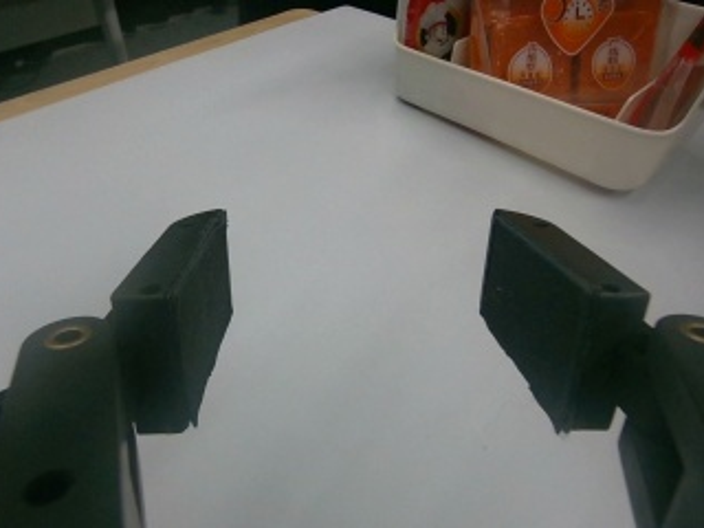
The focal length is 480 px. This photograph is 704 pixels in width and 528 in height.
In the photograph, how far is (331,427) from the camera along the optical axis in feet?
0.67

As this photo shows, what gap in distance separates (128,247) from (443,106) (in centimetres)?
26.5

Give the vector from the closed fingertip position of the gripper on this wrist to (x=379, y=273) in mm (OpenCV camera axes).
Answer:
(16, 10, 165)

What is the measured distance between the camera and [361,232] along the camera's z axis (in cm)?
29.8

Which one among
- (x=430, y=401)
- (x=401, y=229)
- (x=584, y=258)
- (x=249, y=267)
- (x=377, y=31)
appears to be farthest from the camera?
(x=377, y=31)

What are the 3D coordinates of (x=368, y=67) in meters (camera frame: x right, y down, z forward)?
(0.016, -0.198, 0.480)

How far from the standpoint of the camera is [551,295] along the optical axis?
8.5 cm

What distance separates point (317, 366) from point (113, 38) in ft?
5.86

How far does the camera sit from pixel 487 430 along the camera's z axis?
8.29 inches

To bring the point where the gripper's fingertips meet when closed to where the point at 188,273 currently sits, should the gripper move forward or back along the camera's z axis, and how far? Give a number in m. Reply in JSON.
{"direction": "back", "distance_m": 0.028}

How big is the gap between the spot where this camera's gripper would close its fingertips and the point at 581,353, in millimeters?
51

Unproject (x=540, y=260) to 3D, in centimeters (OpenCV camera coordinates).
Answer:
(3.4, -0.1, 8.8)

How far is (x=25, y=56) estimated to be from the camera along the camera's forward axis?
1.78m

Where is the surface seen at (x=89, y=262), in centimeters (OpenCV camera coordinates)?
(-14.8, -0.1, 26.2)

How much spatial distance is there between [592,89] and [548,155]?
6.8cm

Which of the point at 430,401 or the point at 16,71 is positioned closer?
the point at 430,401

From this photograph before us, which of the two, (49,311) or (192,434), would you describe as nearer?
(192,434)

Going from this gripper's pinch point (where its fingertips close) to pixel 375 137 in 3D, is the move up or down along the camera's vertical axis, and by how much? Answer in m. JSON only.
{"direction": "up", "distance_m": 0.096}

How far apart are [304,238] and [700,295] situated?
23.1 centimetres

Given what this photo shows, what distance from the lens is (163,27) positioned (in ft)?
7.37

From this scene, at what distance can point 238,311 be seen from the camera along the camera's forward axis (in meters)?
0.25

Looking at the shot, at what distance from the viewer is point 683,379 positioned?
6.4cm

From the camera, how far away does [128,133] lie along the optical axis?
0.36m

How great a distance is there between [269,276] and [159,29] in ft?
7.96

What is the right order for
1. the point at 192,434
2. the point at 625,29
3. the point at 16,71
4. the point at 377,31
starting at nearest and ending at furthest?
the point at 192,434 < the point at 625,29 < the point at 377,31 < the point at 16,71

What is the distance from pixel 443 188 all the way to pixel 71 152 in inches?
10.61

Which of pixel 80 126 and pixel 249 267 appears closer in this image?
pixel 249 267
